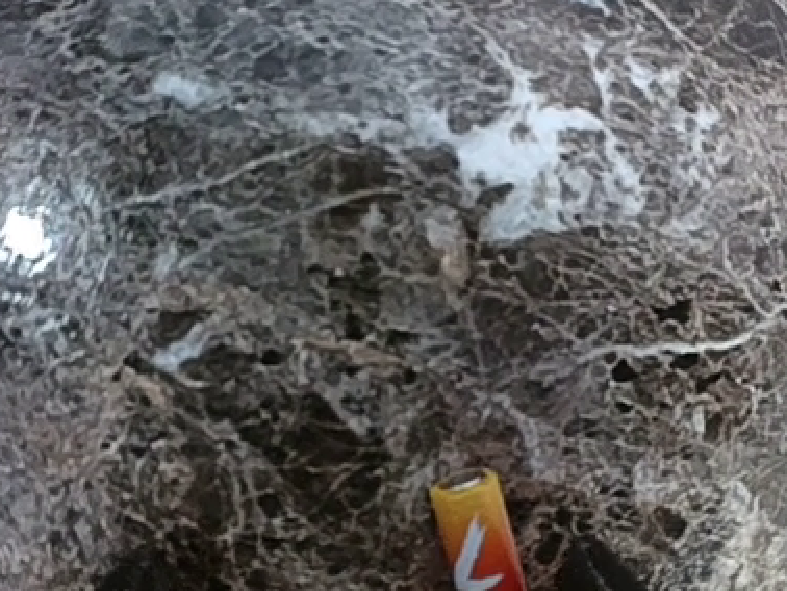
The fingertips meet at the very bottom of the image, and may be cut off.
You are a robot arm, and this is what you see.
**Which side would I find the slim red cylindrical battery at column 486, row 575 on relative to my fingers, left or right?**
Right

